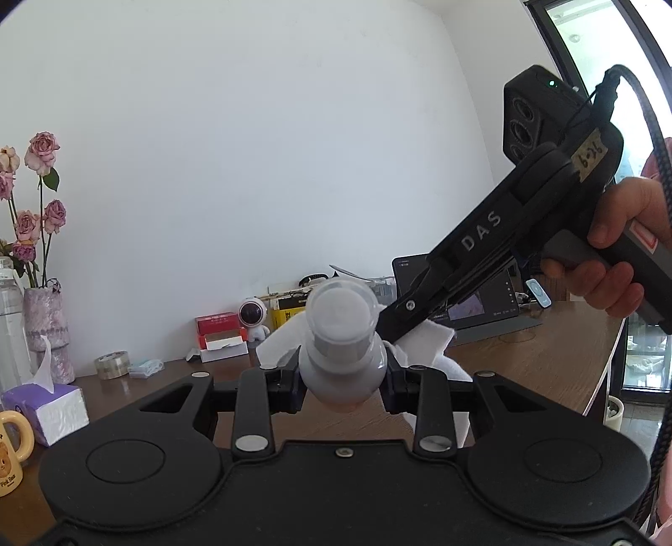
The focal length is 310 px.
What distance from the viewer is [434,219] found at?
1.22m

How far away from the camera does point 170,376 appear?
1.874 feet

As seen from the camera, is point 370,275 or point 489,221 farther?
point 370,275

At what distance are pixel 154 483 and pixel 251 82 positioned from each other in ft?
3.56

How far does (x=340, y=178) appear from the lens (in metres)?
1.01

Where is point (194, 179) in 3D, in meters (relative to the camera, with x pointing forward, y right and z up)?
(0.770, -0.417, 0.272)

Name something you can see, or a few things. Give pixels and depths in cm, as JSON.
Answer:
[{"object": "bottle", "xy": [342, 336], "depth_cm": 8.7}, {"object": "beige tape strip", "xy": [590, 153], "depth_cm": 10.9}]

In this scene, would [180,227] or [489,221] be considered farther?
[180,227]

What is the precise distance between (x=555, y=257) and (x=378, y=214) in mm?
965

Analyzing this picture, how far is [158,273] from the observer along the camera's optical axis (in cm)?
71.5

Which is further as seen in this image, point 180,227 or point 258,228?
point 258,228

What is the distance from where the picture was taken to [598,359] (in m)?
0.33

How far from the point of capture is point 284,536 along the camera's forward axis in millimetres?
36

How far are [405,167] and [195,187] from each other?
77.4 cm

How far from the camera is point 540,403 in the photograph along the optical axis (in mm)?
68

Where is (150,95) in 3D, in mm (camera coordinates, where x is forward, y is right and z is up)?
(681, -580, 539)

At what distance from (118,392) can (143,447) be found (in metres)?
0.61

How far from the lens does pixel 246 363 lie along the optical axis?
2.081 feet
